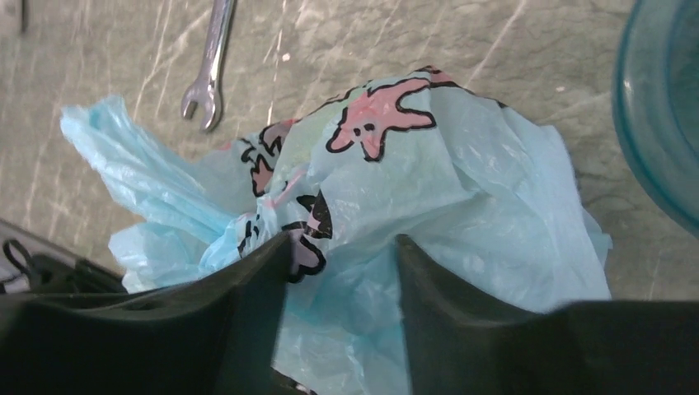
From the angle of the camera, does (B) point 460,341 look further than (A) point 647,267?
No

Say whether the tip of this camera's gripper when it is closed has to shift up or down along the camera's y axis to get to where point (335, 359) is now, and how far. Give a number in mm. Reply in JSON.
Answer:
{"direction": "down", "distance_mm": 52}

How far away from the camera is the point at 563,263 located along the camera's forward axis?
12.9 centimetres

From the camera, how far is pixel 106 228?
1.346 feet

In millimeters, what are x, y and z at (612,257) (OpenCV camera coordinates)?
(153, 37, 211)

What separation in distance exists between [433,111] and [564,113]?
115 mm

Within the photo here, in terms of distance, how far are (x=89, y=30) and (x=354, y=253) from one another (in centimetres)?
43.7

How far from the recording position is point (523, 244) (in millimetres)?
135

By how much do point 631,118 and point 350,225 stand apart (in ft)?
0.38

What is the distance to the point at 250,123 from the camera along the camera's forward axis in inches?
12.22

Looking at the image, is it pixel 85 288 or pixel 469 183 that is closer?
pixel 469 183

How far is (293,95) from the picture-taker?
0.956ft

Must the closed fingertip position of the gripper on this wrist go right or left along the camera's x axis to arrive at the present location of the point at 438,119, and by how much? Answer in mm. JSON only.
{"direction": "right", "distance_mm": 40}

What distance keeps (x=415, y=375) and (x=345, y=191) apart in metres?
0.07

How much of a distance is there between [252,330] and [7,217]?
0.62 m

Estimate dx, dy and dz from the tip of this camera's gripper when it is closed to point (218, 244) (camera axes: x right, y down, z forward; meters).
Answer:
(-0.058, 0.004, 0.016)

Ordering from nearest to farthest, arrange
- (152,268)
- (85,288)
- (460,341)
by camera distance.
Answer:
(460,341)
(152,268)
(85,288)

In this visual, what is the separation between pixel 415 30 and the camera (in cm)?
24.6

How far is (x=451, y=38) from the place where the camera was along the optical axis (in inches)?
9.34

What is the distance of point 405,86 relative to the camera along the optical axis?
15.7 centimetres

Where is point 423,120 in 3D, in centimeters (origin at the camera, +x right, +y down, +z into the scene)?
(2.7, -3.0, 14.4)

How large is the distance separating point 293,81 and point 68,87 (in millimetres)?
316

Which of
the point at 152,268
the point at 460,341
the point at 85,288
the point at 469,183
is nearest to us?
the point at 460,341

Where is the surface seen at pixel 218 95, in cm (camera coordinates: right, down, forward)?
(-12.4, -9.1, 32.0)

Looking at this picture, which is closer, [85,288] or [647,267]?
[647,267]

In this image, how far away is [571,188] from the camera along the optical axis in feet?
0.45

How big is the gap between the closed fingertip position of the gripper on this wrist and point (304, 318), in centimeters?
3.7
